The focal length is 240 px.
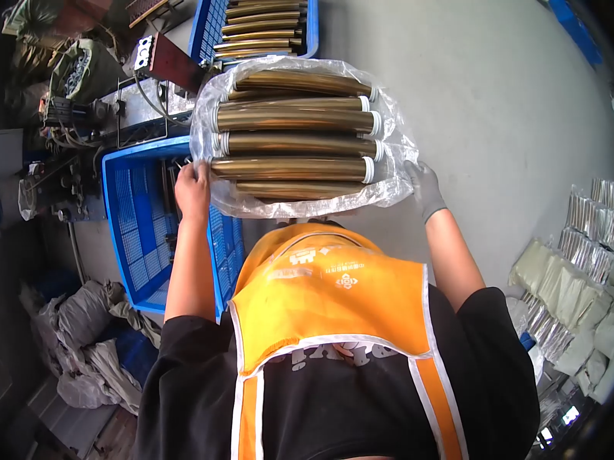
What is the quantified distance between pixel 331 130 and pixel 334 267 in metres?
0.349

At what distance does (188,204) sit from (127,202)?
892 millimetres

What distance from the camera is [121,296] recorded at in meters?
1.574

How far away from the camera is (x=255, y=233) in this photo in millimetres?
1348

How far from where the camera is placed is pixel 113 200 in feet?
2.756

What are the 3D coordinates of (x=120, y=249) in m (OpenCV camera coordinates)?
(-0.916, 0.103, 0.891)

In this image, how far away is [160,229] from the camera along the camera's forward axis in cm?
127.4

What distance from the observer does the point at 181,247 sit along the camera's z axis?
38.9cm

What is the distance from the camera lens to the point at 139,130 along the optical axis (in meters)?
0.923

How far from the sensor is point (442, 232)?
396 millimetres

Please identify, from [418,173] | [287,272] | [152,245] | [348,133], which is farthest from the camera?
[152,245]

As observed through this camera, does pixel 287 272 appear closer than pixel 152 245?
Yes

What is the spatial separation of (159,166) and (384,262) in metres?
1.405

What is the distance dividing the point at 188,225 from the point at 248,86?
41.0 centimetres

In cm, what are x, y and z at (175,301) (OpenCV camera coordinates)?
(-22.2, 12.6, 34.5)

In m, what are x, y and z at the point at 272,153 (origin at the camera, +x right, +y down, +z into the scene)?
(-0.078, -0.178, 0.521)

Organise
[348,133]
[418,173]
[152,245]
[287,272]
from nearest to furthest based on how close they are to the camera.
[287,272], [418,173], [348,133], [152,245]

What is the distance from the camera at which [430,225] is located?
1.418 ft

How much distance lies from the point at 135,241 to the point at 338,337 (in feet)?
4.175

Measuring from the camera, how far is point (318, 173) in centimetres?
52.4

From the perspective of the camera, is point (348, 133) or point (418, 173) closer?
point (418, 173)

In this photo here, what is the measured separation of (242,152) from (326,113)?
220 mm
